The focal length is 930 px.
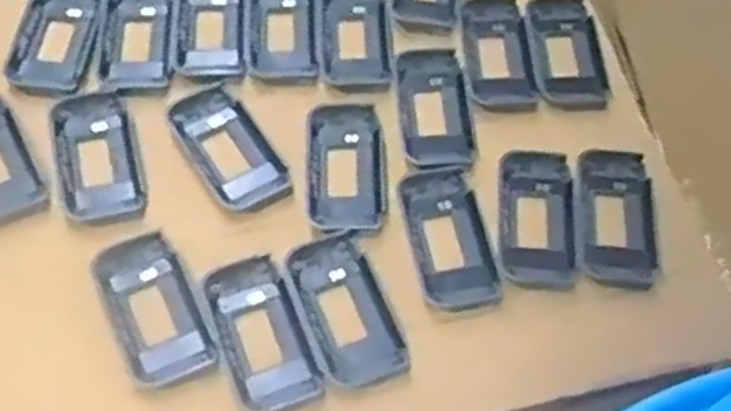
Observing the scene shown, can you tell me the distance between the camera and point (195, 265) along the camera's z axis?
435 mm

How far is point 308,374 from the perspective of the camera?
40.2cm

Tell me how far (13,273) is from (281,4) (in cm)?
20.2

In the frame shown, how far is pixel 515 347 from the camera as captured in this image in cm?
41.1

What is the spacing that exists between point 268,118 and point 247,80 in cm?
2.6

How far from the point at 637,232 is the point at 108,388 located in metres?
0.253

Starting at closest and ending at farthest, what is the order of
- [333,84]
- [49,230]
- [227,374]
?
[227,374]
[49,230]
[333,84]

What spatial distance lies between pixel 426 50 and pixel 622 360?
0.200m

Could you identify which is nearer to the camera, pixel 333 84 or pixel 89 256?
pixel 89 256

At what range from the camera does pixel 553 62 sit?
51.2 cm

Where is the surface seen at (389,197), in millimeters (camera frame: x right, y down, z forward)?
(12, -4, 455)

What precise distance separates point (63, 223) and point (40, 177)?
0.029 meters

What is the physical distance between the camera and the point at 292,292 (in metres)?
0.424

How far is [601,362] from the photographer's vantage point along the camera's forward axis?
0.403 metres

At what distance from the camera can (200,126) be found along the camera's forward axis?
1.579 ft

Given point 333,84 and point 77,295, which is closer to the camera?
point 77,295

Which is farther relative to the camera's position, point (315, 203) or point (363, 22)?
point (363, 22)

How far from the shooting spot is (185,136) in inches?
18.74

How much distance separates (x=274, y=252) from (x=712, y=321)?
0.681 feet

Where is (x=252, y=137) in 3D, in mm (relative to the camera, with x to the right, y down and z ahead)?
(-57, -34, 475)

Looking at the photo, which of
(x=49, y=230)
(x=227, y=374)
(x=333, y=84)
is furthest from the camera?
(x=333, y=84)

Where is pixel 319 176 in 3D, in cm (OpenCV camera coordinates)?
(-2.2, -1.5, 46.3)

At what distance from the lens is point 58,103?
47.9 centimetres
